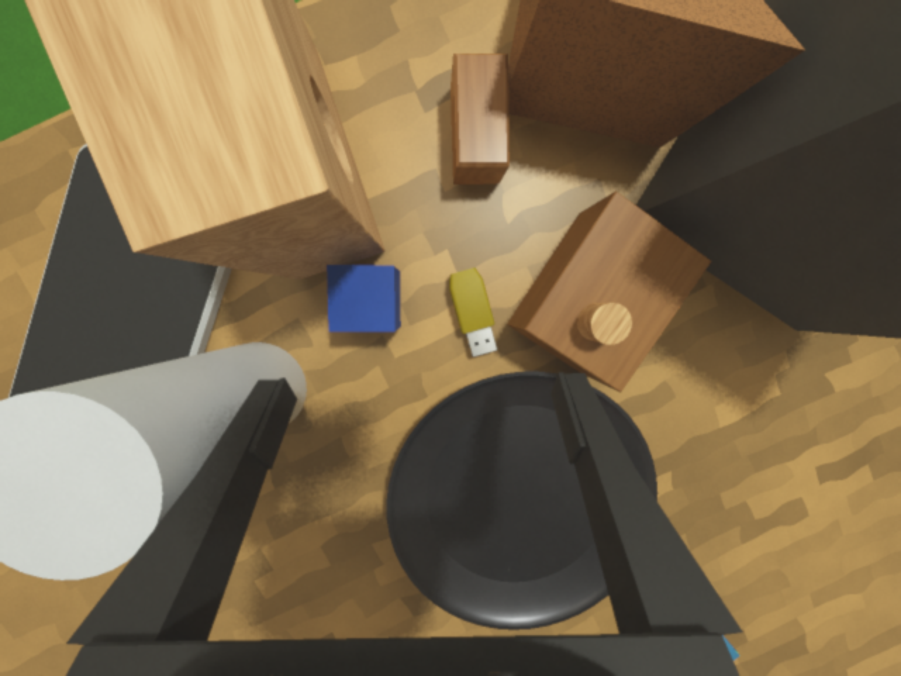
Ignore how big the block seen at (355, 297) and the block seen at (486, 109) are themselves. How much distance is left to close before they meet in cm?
4.7 cm
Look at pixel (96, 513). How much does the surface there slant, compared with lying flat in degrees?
0°
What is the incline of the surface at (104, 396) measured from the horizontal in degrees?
90°
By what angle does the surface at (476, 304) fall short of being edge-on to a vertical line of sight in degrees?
90°
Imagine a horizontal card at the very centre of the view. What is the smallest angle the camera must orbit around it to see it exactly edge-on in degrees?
83°
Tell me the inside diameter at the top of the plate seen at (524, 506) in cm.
13.2 cm
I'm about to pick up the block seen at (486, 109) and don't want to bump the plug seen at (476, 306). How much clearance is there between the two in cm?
3.9 cm
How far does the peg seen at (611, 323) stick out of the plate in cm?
1.2 cm
